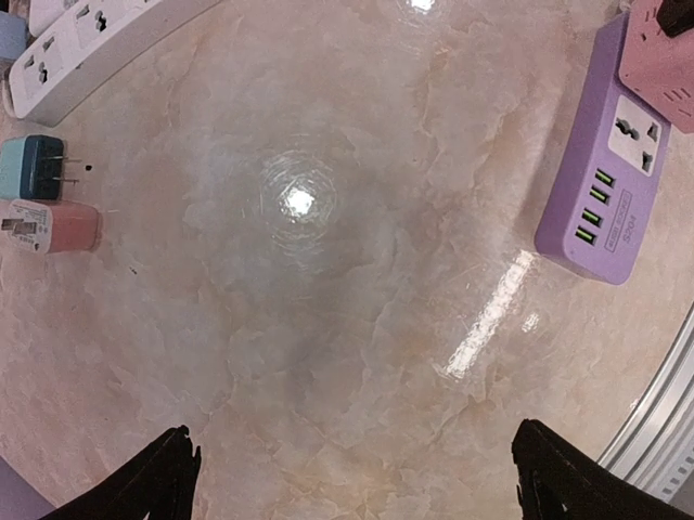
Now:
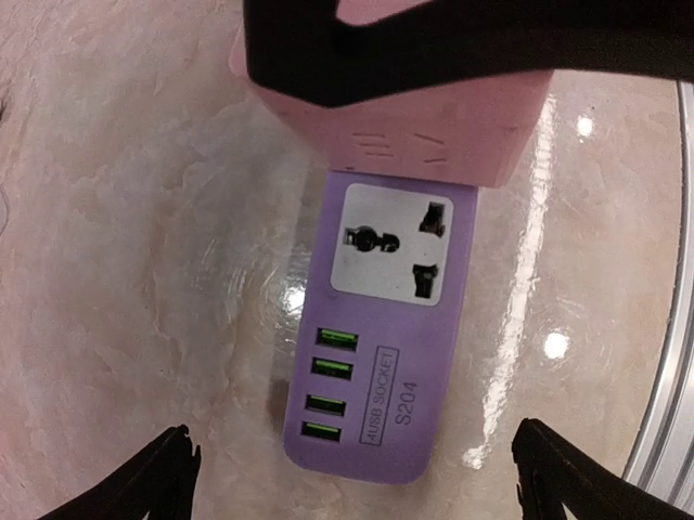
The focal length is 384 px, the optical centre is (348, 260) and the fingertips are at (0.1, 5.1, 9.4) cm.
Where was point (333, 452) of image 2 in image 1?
[589, 251]
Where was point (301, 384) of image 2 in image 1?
[581, 198]
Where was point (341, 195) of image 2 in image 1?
[616, 98]
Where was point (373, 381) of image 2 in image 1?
[618, 209]
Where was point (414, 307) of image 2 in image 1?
[641, 174]
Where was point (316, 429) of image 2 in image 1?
[579, 233]
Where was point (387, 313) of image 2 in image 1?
[629, 172]
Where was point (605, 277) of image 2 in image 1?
out of view
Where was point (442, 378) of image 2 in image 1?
[647, 220]
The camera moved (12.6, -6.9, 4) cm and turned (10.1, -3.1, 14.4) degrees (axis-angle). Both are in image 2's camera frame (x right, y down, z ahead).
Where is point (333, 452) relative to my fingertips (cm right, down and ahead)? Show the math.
In image 1: (589, 251)
Lens distortion: too large to triangulate
Estimated depth ≈ 11.3 cm
Right of the camera ≈ -0.5 cm
Down from the camera ≈ 6.2 cm
Offset = (right, down, depth) - fingertips = (-0.5, 6.2, 11.3) - (0.1, 5.1, 9.4) = (-0.6, 1.1, 1.9) cm
Between the fingers? maybe
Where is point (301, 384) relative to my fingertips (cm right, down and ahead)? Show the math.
In image 1: (581, 198)
Lens distortion: too large to triangulate
Estimated depth ≈ 11.6 cm
Right of the camera ≈ -1.5 cm
Down from the camera ≈ 3.9 cm
Offset = (right, down, depth) - fingertips = (-1.5, 3.9, 11.6) - (0.1, 5.1, 9.4) = (-1.6, -1.2, 2.2) cm
Between the fingers? no
